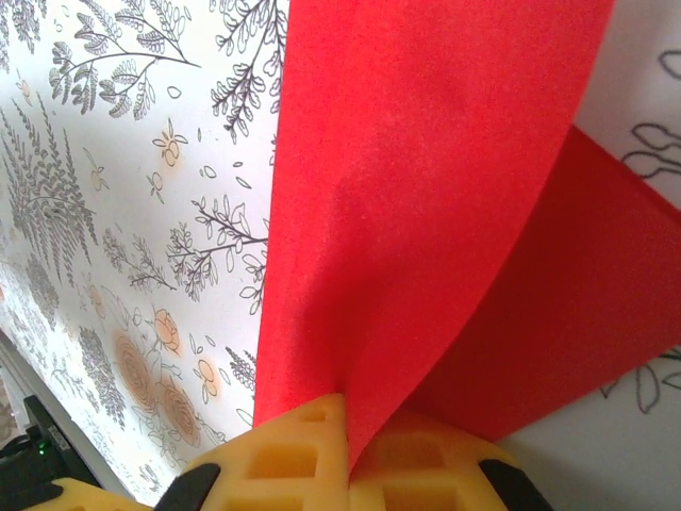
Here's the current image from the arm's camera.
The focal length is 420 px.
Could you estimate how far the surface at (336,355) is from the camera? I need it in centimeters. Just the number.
8.4
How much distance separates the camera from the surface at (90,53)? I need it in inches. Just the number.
5.4
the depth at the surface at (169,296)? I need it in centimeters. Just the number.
14.4
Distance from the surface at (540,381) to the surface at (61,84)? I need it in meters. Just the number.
0.191
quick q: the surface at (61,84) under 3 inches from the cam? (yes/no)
No.
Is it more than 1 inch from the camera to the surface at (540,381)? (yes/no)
Yes.
